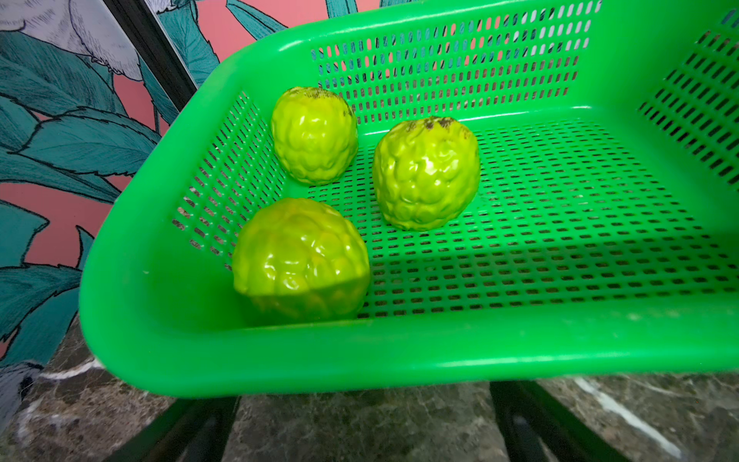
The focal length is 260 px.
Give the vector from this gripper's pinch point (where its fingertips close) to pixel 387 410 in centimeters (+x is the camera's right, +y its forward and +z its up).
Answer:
(1.3, 4.2, -4.2)

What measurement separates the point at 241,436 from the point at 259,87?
237 mm

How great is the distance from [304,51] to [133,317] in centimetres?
23.7

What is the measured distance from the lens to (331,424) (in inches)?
5.37

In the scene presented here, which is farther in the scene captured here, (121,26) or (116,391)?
(121,26)

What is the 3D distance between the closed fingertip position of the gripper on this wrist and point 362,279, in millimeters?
47

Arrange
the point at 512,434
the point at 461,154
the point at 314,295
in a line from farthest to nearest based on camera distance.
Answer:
the point at 461,154, the point at 314,295, the point at 512,434

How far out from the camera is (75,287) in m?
0.246

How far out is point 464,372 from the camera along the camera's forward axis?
0.068m

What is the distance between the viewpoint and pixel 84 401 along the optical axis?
6.33 inches

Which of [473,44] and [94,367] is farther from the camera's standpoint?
[473,44]

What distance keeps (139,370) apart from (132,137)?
0.352 meters

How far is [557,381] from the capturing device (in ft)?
0.438

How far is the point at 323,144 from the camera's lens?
0.219m

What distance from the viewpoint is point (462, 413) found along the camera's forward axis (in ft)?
0.432

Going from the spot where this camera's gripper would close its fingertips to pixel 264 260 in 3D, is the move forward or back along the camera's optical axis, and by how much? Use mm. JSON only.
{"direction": "forward", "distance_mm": 26}

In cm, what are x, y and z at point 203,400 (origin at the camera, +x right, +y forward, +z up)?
(-4.7, 7.7, -4.9)

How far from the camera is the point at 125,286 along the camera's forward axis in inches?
3.76

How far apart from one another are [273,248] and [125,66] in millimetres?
367

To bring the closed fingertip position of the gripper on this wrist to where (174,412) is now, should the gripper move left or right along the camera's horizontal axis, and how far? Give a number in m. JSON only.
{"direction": "left", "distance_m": 0.051}

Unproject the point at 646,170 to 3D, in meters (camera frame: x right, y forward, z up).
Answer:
(0.215, 0.197, 0.038)

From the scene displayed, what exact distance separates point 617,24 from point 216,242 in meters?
0.342

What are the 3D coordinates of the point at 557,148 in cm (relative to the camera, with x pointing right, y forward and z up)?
(17.1, 22.6, 6.2)

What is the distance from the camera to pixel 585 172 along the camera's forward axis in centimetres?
20.4

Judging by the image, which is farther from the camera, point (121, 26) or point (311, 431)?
point (121, 26)

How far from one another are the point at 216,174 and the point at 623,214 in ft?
0.899

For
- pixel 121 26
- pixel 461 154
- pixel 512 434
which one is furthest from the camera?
pixel 121 26
